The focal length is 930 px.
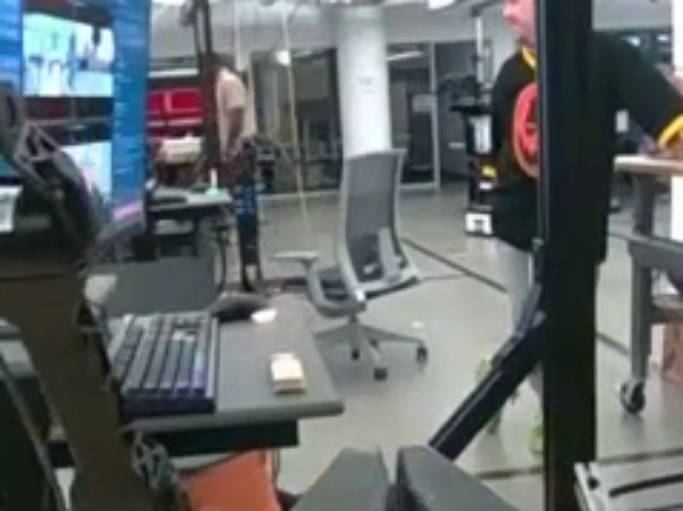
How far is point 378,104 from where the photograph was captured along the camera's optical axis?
17.145 feet

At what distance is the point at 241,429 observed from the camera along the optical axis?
1.112 meters

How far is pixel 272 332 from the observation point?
4.891 feet

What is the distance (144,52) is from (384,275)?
3.070m

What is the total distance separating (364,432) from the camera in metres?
3.573

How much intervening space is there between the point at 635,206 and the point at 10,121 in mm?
3597

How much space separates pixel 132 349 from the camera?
1365 millimetres

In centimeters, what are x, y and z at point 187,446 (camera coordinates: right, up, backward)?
(-18.8, -23.3, -110.4)

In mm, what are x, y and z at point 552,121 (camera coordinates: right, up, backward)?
(164, 104, -742)

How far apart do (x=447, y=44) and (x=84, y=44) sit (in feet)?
14.021

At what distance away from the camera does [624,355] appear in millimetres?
3941

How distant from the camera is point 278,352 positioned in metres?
1.365

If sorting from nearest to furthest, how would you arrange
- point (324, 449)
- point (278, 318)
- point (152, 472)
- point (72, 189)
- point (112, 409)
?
point (72, 189) → point (112, 409) → point (152, 472) → point (278, 318) → point (324, 449)

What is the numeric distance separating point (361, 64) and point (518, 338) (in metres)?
4.576

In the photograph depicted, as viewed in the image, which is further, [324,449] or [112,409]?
[324,449]

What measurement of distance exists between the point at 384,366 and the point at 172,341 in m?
3.010

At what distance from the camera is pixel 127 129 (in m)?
1.525

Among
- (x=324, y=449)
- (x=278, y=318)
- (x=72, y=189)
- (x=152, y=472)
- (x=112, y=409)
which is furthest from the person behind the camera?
(x=324, y=449)

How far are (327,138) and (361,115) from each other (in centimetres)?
23.3

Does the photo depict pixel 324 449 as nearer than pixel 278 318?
No

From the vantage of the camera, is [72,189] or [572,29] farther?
[572,29]

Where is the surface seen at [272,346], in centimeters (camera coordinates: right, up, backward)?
(-10.5, -13.9, -138.6)

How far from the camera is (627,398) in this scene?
3599mm
